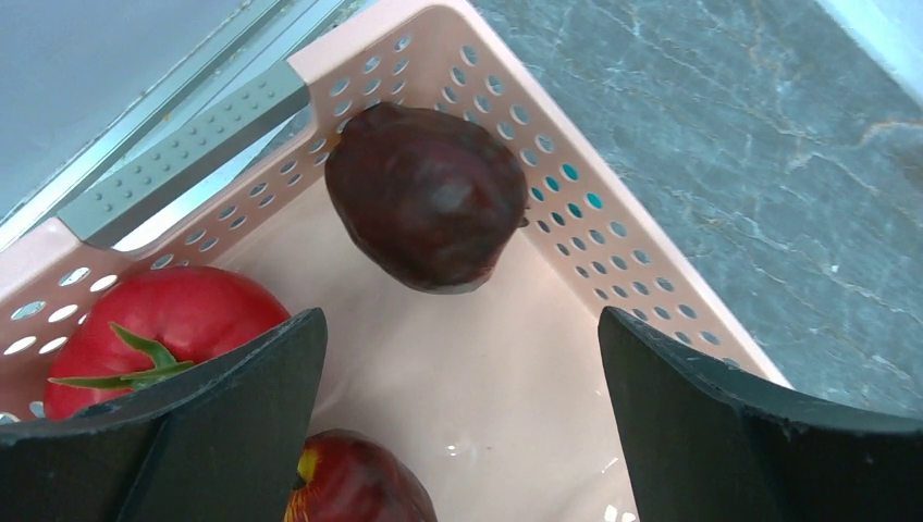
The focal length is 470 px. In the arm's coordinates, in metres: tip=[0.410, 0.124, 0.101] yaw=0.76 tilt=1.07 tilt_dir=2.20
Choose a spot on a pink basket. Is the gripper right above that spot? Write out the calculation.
Pink basket: at (463, 374)
Spot straight below the gripper: (423, 328)
Gap right in the image ≈ 0.020 m
Gap up in the image ≈ -0.021 m
Image right, in the arm's axes = (cos(yaw), sin(yaw)) = (cos(0.76), sin(0.76)) = (0.725, 0.689)
Image up, in the arm's axes = (-sin(yaw), cos(yaw)) = (-0.689, 0.725)
Move = gap right × image right + gap up × image up = 0.020 × (0.725, 0.689) + (-0.021) × (-0.689, 0.725) = (0.029, -0.001) m
New position = tip + move = (0.410, 0.124) + (0.029, -0.001) = (0.439, 0.123) m
Distance to move = √(0.029² + (-0.001)²) = 0.029 m
Lined up (within 0.02 m)? 0.029 ≥ 0.02, so no
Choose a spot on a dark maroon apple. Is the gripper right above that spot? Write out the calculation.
Dark maroon apple: at (425, 174)
Spot straight below the gripper: (423, 328)
Gap right in the image ≈ -0.011 m
Gap up in the image ≈ 0.052 m
Image right, in the arm's axes = (cos(yaw), sin(yaw)) = (cos(0.76), sin(0.76)) = (0.725, 0.689)
Image up, in the arm's axes = (-sin(yaw), cos(yaw)) = (-0.689, 0.725)
Move = gap right × image right + gap up × image up = -0.011 × (0.725, 0.689) + 0.052 × (-0.689, 0.725) = (-0.044, 0.030) m
New position = tip + move = (0.410, 0.124) + (-0.044, 0.030) = (0.366, 0.154) m
Distance to move = √((-0.044)² + 0.030²) = 0.053 m
Lined up (within 0.02 m)? 0.053 ≥ 0.02, so no
